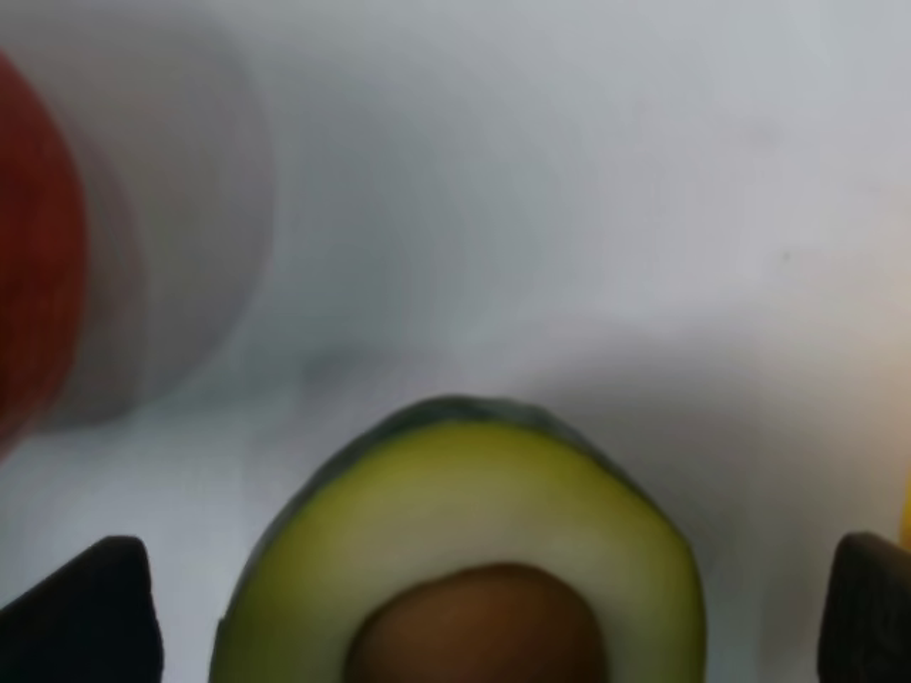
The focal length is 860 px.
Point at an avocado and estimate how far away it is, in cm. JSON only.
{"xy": [466, 490], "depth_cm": 10.8}
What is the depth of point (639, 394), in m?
0.147
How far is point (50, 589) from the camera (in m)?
0.101
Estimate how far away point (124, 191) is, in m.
0.143
